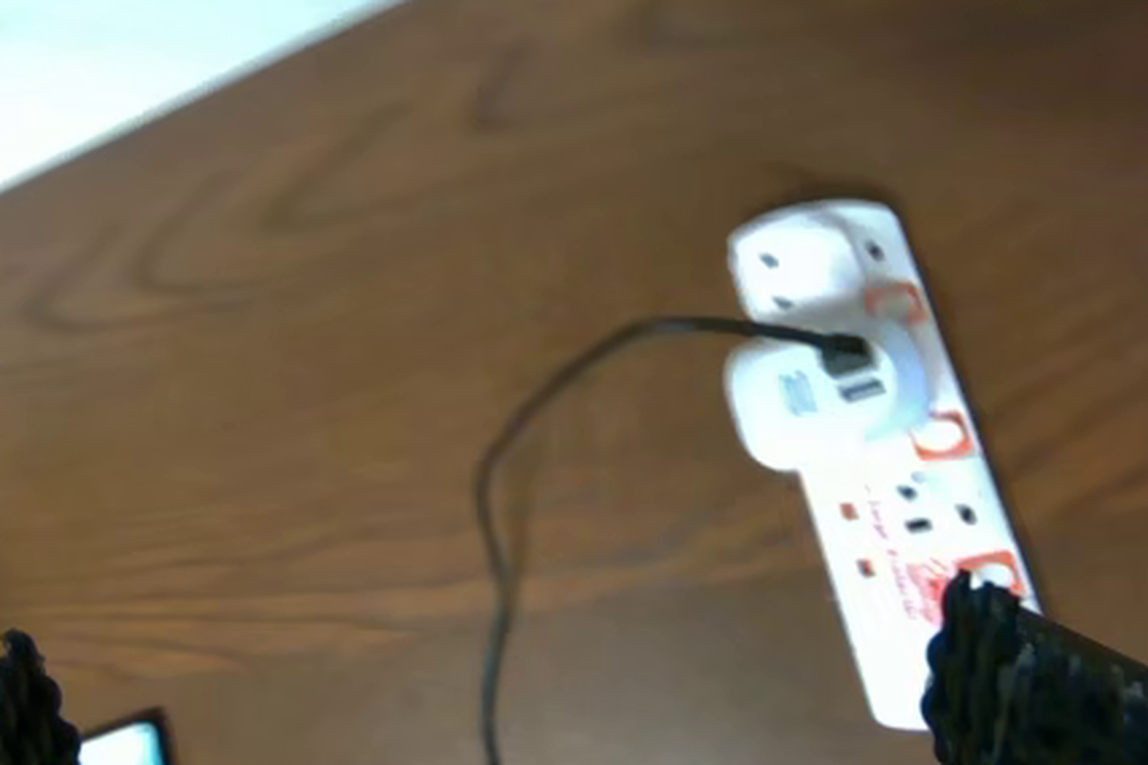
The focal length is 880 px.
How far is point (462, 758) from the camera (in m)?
0.410
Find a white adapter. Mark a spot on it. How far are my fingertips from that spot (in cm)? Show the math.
Where the fingertips would meet: at (466, 702), depth ≈ 9.5 cm
White adapter: at (863, 424), depth ≈ 31.1 cm
Ahead = object depth - fingertip depth = 31.1 - 9.5 = 21.6 cm
Right of the fingertips ≈ 14.1 cm
Down from the fingertips ≈ -1.9 cm
Distance = √(ahead² + right² + down²) = √(21.6² + 14.1² + (-1.9)²) = 25.9 cm
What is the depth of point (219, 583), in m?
0.483
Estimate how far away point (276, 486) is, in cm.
47.9
